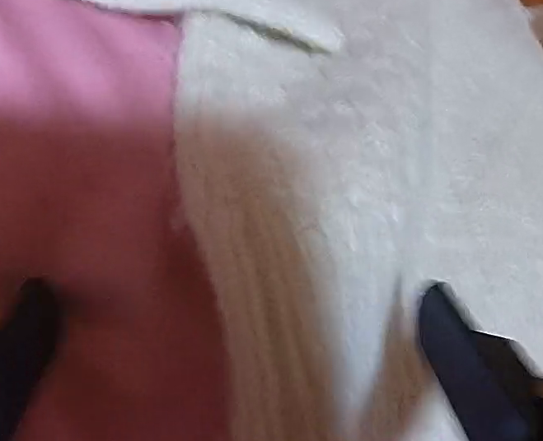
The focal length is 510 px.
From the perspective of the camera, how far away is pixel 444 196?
22.0cm

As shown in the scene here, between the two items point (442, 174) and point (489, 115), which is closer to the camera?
point (442, 174)

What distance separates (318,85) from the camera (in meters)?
0.20

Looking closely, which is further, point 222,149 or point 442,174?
point 442,174

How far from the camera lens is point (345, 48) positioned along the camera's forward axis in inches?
8.77

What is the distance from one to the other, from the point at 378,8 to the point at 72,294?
23.8 cm

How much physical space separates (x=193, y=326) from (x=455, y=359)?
61 millimetres

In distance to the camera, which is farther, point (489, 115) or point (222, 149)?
point (489, 115)

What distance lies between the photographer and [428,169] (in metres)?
0.22

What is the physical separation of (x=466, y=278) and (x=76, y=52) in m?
0.17

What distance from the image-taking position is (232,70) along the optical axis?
0.567 feet

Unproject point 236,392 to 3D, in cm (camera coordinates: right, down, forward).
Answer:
(-0.8, 4.2, 11.9)

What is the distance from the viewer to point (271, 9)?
0.20m

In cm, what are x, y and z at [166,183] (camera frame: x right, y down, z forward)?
(-2.9, -1.0, 13.6)

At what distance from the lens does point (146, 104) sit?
0.482 ft

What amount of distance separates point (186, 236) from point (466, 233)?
0.453ft

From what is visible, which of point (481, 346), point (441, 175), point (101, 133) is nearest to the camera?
point (481, 346)

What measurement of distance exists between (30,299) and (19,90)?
6.3 cm

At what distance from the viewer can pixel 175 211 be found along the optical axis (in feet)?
0.44

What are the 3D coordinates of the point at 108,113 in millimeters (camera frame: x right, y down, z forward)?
(-46, -30, 137)

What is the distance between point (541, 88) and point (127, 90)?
15.86 inches

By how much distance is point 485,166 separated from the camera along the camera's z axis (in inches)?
10.18

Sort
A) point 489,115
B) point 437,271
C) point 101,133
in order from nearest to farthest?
point 101,133 < point 437,271 < point 489,115
